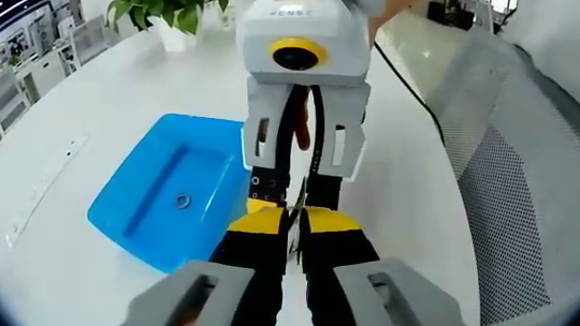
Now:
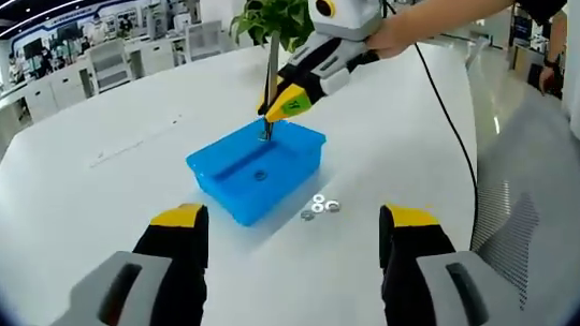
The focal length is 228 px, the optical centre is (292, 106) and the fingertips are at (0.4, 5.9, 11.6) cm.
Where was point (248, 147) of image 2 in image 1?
[157, 165]
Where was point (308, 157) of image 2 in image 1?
[231, 153]
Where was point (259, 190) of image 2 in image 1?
[185, 224]
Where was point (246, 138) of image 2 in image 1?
[151, 153]
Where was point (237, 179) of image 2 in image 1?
[154, 218]
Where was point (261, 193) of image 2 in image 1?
[188, 228]
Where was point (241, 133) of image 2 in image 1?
[143, 147]
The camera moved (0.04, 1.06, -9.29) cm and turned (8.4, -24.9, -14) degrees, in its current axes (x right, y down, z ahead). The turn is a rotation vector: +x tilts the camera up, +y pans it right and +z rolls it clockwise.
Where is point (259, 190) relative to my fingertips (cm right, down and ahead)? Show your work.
In image 1: (185, 224)
Lens distortion: too large to triangulate
Depth by eye ≈ 23.4 cm
Right of the camera ≈ -3.6 cm
Down from the camera ≈ 9.2 cm
From the fingertips = (right, down, depth) - fingertips = (-3.6, 9.2, 23.4) - (0.4, 5.9, 11.6) = (-4.0, 3.3, 11.8) cm
Between the fingers? no
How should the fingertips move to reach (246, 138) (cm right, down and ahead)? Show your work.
In image 1: (151, 153)
Lens distortion: significant, but it mostly cancels in the depth
Without the rotation = (151, 153) rotated by (-8.4, 24.9, 14) degrees = (252, 159)
Parallax in y = 159 - 138 = 21 px
Pixels from centre = 159 - 106 = 53 px
Depth = (focal length · move down - pixels from centre · move ahead) / parallax = (228 · 1.06 - 53 · (-9.29)) / 21 = (241.68 - (-492.37)) / 21 = 734.05 / 21 = 35.0 cm
Right of the camera ≈ -7.3 cm
Down from the camera ≈ 5.1 cm
From the fingertips = (right, down, depth) - fingertips = (-7.3, 5.1, 35.0) - (0.4, 5.9, 11.6) = (-7.7, -0.8, 23.4) cm
Between the fingers? no
